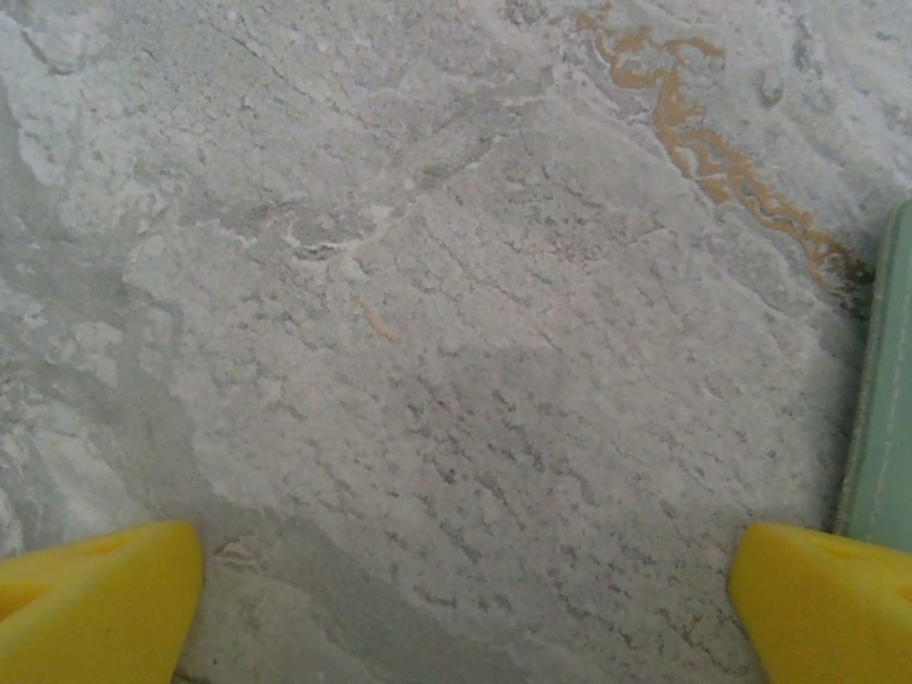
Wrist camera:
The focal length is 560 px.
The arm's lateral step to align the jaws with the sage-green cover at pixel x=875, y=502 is 2.6 inches to the right.
